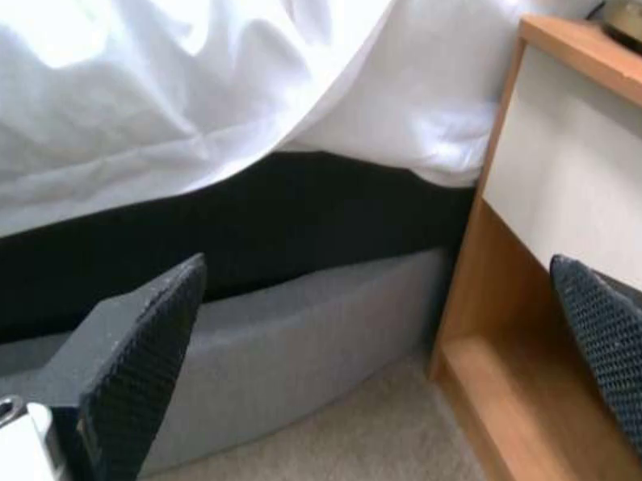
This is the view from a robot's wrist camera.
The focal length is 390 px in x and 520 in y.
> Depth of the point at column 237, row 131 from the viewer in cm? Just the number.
31.5
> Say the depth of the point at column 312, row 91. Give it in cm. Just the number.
29.5
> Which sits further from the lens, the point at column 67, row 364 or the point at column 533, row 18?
point at column 533, row 18
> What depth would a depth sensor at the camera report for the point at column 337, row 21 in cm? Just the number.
28.0
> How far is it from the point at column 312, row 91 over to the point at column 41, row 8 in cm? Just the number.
17.1
